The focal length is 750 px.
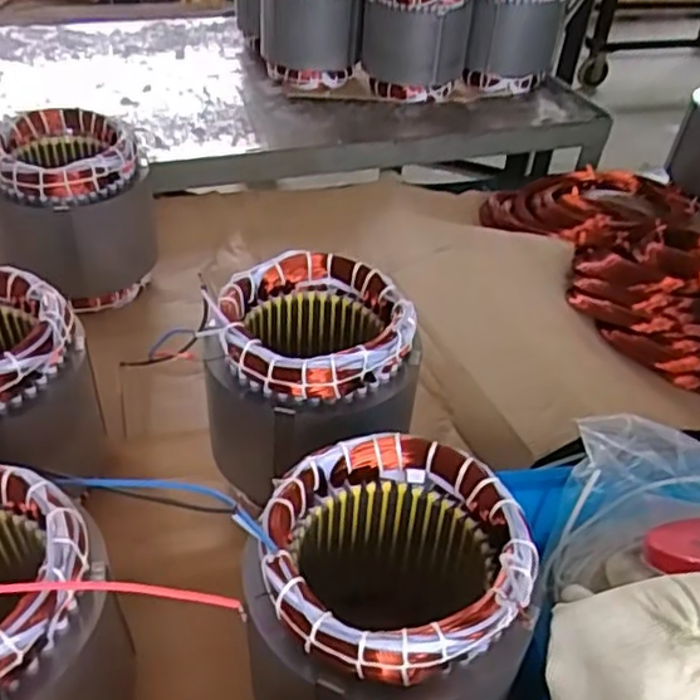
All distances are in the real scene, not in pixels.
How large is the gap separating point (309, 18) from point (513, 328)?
0.733 m

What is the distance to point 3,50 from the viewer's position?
130.4 cm

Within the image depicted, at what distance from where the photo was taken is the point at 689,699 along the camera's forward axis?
35.0 centimetres

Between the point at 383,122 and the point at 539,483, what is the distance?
0.816m

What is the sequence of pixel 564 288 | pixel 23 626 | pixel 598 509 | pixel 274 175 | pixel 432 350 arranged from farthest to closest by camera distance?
pixel 274 175
pixel 564 288
pixel 432 350
pixel 598 509
pixel 23 626

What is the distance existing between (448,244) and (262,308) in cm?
34.2

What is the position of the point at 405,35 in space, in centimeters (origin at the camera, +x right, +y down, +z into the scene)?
(8.5, -48.5, 119.4)

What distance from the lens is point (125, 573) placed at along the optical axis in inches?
20.81

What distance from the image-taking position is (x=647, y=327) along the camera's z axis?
734 millimetres

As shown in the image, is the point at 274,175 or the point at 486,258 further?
the point at 274,175

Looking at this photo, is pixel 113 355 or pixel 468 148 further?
pixel 468 148

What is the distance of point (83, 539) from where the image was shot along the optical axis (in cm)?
37.5

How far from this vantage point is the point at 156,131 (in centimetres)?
108.1

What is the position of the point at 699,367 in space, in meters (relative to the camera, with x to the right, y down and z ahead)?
(0.326, 0.017, 0.707)

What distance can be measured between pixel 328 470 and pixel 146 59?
3.682 feet

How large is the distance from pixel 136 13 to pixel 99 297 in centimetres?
104.1

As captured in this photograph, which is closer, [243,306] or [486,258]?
[243,306]

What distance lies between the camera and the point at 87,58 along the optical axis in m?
1.309

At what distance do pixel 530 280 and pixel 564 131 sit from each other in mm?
475

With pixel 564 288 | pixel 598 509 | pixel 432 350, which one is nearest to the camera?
pixel 598 509

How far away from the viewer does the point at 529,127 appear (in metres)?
1.177

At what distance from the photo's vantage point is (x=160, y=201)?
980 mm

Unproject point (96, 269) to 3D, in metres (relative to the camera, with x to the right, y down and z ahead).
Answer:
(-0.257, -0.081, 0.755)
